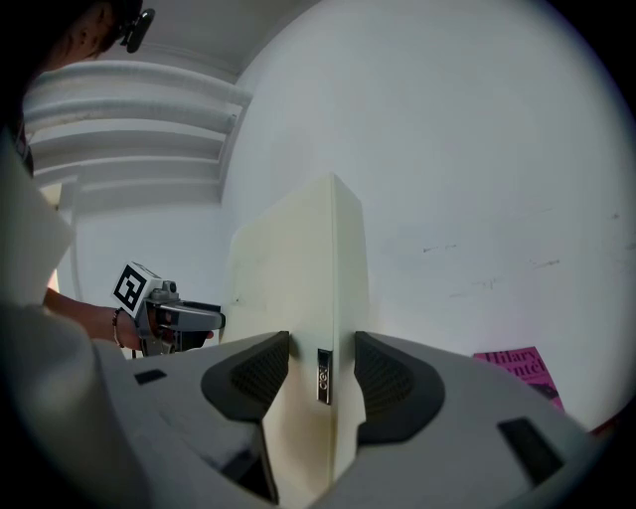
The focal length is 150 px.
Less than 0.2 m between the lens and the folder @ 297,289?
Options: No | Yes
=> Yes
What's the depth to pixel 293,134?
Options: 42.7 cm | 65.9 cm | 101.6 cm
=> 42.7 cm
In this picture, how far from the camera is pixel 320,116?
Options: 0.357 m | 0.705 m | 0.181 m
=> 0.357 m
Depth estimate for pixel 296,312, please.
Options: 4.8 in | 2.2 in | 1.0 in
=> 4.8 in
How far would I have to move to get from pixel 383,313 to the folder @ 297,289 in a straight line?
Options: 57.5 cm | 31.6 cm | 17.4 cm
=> 31.6 cm
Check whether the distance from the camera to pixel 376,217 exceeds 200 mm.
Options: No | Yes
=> Yes
